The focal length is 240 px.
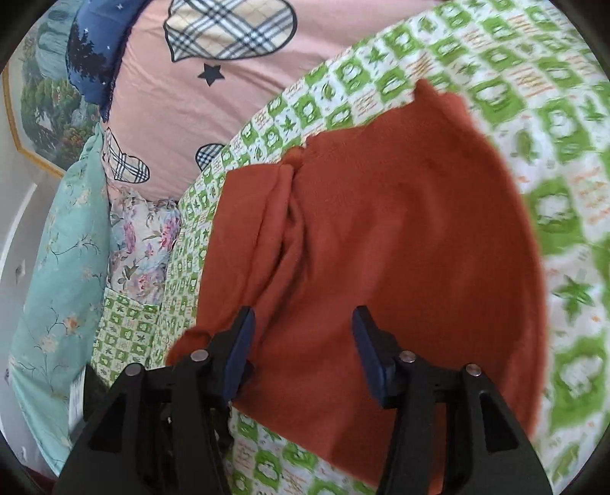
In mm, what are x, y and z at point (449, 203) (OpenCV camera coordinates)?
(94, -30, 127)

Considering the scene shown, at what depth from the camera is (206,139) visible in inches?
16.52

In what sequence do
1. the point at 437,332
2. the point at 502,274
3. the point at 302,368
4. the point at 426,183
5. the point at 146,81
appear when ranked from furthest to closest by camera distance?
the point at 146,81, the point at 302,368, the point at 426,183, the point at 437,332, the point at 502,274

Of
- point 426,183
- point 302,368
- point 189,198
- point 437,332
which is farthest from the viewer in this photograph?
point 189,198

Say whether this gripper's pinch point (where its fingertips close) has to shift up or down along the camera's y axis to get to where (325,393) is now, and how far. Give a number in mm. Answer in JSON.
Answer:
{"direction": "down", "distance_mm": 70}

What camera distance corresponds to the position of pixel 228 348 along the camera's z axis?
0.279 ft

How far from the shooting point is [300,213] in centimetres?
23.5

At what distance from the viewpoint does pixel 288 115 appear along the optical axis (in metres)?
0.302

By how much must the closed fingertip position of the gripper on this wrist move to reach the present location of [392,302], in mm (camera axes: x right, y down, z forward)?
(58, -3, 14)

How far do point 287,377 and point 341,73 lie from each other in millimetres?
341

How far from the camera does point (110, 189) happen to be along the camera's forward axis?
573 mm

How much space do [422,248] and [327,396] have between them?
0.125 meters

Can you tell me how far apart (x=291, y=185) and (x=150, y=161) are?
46.4cm

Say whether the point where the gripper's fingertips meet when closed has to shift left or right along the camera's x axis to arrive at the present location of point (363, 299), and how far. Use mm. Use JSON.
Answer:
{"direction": "right", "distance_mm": 43}

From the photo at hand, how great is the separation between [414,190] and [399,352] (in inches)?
4.54

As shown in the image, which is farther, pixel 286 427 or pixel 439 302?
pixel 286 427

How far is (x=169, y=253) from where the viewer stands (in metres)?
0.643

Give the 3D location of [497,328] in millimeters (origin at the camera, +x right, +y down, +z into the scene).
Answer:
(97, 38, 82)

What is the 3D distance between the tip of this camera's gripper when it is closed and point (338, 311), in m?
0.055

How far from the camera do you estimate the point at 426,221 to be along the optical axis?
13.9cm

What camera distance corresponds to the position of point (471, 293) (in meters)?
0.105

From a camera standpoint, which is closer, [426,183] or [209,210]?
[426,183]

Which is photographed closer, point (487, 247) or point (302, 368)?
point (487, 247)

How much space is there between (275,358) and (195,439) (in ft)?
0.530

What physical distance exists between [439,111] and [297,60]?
0.776ft

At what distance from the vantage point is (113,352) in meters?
0.479

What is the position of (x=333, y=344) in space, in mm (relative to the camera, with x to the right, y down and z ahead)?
(24, 71, 168)
